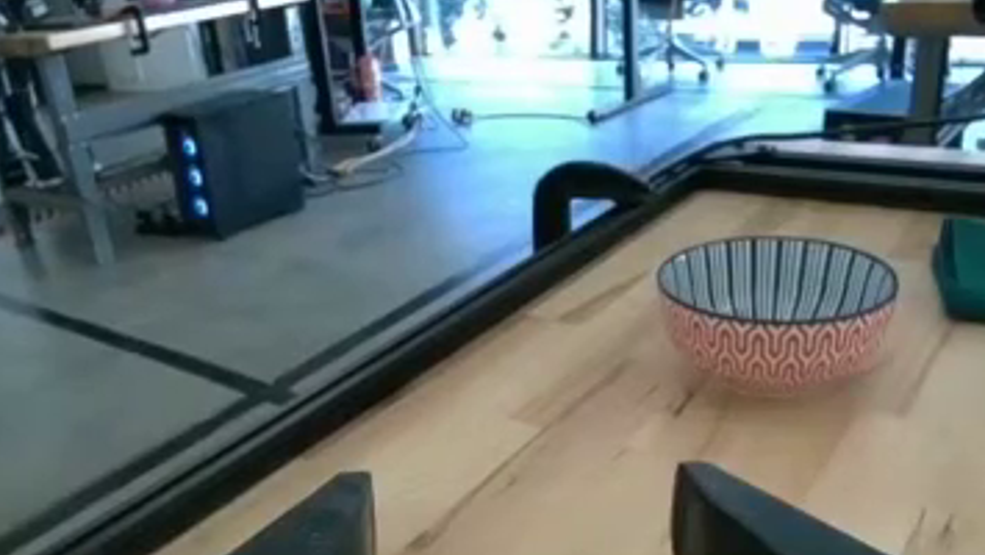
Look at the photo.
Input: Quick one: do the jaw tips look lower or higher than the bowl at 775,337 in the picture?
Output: lower
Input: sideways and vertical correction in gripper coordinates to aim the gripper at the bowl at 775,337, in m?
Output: right: 0.155, down: 0.088
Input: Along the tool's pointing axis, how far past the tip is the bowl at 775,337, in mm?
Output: 321
